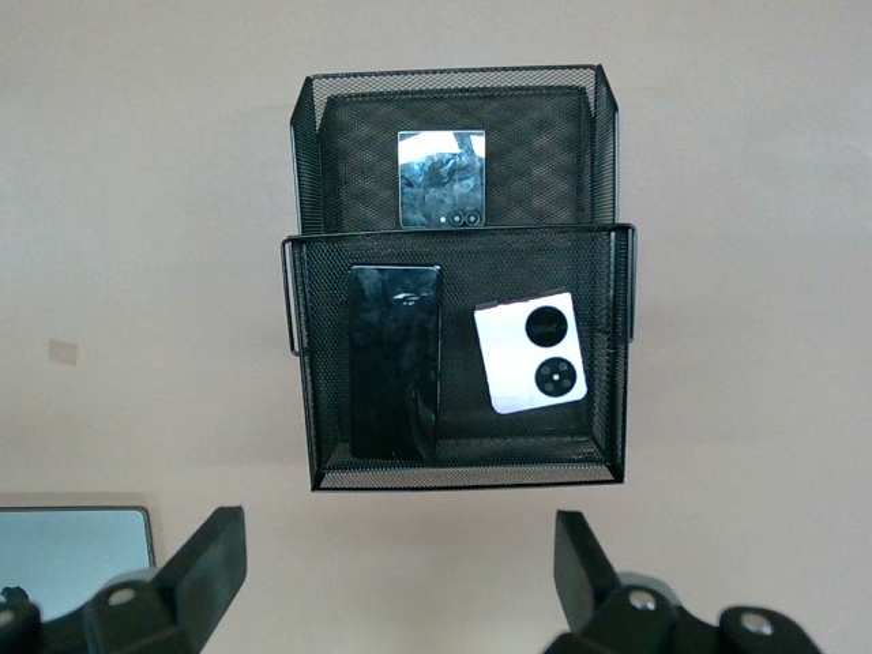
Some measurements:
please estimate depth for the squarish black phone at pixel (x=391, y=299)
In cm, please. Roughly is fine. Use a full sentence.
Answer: The camera is separated from the squarish black phone at pixel (x=391, y=299) by 40 centimetres.
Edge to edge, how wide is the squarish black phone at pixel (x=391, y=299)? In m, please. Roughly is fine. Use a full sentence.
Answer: To grasp the squarish black phone at pixel (x=391, y=299), the gripper must open about 0.07 metres.
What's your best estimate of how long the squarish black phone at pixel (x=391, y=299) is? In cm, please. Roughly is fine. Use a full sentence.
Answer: Based on the photo, the length of the squarish black phone at pixel (x=391, y=299) is estimated at 15 centimetres.
